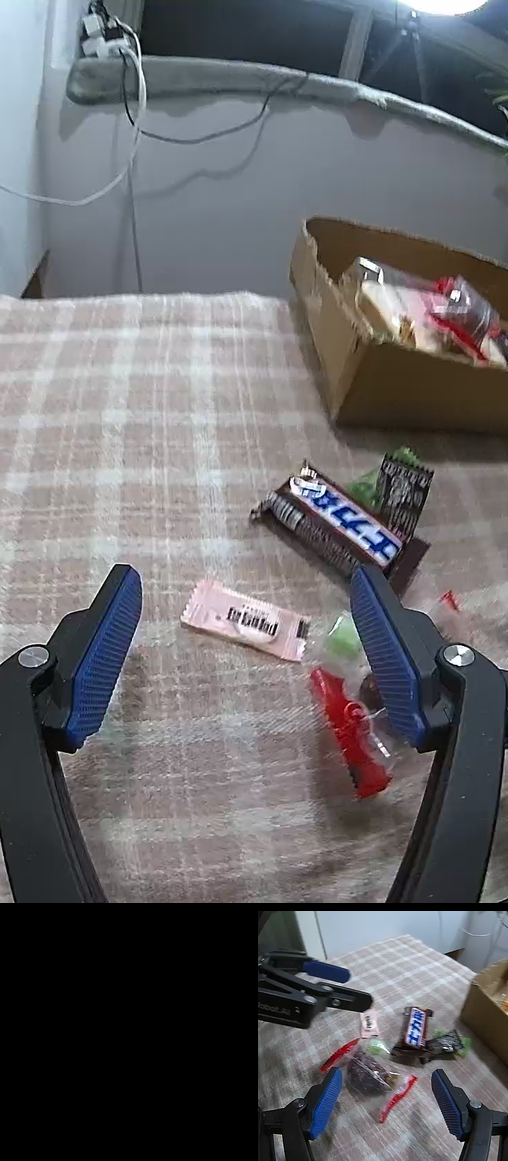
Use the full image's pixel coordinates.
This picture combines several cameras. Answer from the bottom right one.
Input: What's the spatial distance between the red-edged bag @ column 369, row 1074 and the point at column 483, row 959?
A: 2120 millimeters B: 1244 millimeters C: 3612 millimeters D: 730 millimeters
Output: D
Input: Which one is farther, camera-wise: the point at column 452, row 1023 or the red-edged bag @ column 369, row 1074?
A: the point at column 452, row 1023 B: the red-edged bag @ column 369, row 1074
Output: A
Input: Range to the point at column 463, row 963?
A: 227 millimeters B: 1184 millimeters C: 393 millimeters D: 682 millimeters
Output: D
